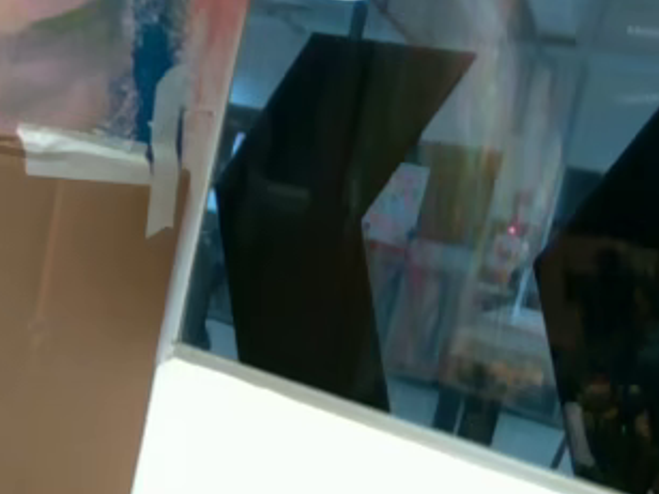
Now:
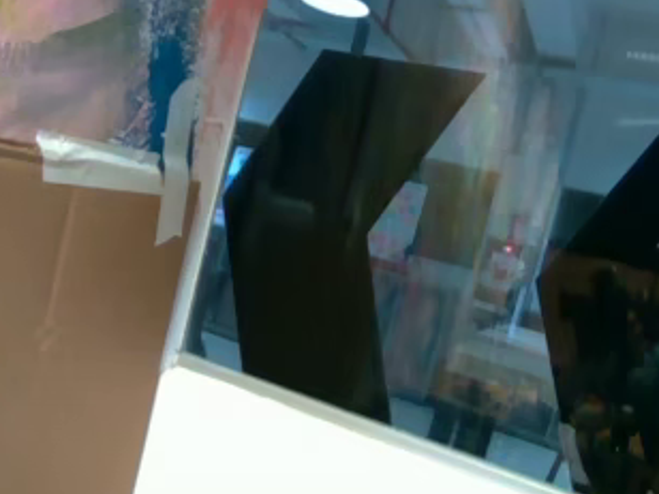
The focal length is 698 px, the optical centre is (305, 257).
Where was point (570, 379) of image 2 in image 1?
[575, 360]
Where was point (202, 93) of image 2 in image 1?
[189, 80]
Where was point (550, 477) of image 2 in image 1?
[554, 464]
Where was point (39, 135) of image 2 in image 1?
[20, 128]
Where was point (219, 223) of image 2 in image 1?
[212, 212]
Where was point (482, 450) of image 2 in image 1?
[488, 436]
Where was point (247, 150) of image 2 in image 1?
[240, 137]
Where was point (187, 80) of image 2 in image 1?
[173, 67]
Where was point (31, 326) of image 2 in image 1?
[20, 322]
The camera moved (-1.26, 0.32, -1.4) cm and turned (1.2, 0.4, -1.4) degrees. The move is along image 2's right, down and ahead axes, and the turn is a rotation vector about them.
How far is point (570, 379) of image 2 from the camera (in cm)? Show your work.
In image 1: (575, 360)
Lens distortion: small
Corrected for the turn = (575, 360) rotated by (-1.2, -0.4, 1.4) degrees = (568, 381)
Disparity in x = 568 - 570 = -2 px, too small to triangulate
Depth ~ 75.3 cm
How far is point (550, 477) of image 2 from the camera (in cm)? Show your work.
In image 1: (554, 464)
Lens distortion: small
Corrected for the turn = (554, 464) rotated by (-1.2, -0.4, 1.4) degrees = (545, 485)
Disparity in y = 485 - 477 = 8 px, too small to triangulate
Depth ~ 75.7 cm
